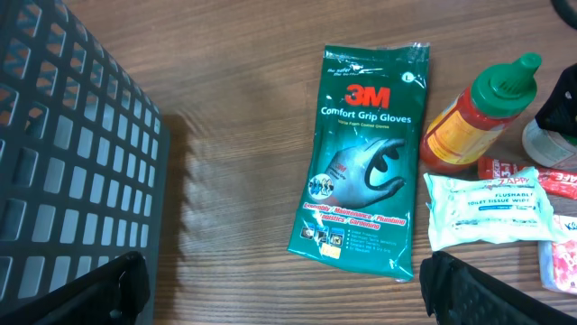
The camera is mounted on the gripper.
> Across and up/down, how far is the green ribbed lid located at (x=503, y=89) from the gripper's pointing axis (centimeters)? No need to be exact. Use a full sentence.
The in-plane displacement from the gripper axis to the green ribbed lid located at (x=503, y=89) amounts to 16 centimeters right and 3 centimeters up.
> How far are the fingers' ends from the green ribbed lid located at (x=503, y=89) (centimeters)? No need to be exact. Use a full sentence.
Measured at the fingertips, my distance to the green ribbed lid located at (x=503, y=89) is 21 centimeters.
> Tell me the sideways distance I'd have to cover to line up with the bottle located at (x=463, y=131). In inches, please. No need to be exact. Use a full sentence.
The off-center distance of the bottle located at (x=463, y=131) from the gripper centerline is 6 inches right.
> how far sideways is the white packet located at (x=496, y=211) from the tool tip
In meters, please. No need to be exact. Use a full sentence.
In the left-right direction, the white packet located at (x=496, y=211) is displaced from the claw by 0.21 meters right.
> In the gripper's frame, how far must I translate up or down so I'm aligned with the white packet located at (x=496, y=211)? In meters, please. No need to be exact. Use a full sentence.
In the end effector's frame, the vertical correction needed to align with the white packet located at (x=496, y=211) is 0.10 meters down.
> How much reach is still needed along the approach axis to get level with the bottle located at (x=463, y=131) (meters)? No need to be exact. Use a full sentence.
Moving straight along its axis, the tool tip reaches the level of the bottle located at (x=463, y=131) after 0.18 meters.
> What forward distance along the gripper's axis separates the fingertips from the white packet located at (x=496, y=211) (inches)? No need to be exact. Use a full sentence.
Along where the gripper points, the separation between its tips and the white packet located at (x=496, y=211) is 7 inches.
